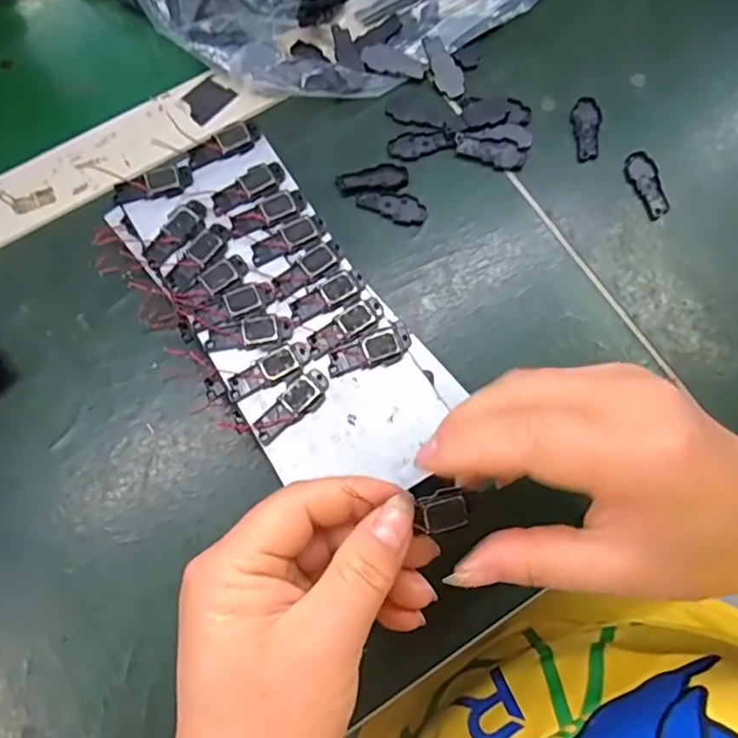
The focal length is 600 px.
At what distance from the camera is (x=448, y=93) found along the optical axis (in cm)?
34.6

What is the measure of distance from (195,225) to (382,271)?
9.7cm

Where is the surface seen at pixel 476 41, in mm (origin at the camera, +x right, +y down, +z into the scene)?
(64, -195, 355)

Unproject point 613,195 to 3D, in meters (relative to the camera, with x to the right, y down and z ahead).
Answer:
(0.136, -0.096, 0.331)

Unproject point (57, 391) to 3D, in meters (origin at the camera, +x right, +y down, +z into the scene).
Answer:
(-0.155, 0.011, 0.298)

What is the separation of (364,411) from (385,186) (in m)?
0.134

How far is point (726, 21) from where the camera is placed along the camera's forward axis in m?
0.370

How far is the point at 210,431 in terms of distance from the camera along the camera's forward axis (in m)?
0.293

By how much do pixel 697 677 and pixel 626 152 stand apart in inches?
10.50

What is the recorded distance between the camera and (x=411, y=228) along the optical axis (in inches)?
12.74

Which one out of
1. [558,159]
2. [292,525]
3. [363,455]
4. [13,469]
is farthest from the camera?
[558,159]

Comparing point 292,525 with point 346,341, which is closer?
point 292,525

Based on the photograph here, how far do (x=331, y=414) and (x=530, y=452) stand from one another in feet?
0.360

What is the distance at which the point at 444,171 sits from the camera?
0.333 m

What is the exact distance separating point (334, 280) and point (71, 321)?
14.1 cm

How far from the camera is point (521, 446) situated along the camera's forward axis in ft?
0.591

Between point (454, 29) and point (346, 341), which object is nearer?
point (346, 341)

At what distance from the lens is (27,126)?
447mm

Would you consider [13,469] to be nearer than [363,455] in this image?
No

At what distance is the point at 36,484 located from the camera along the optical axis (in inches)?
11.19

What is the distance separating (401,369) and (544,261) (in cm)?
10.6

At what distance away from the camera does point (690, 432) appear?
17.7cm

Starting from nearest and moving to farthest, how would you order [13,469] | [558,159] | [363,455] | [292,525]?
[292,525], [363,455], [13,469], [558,159]
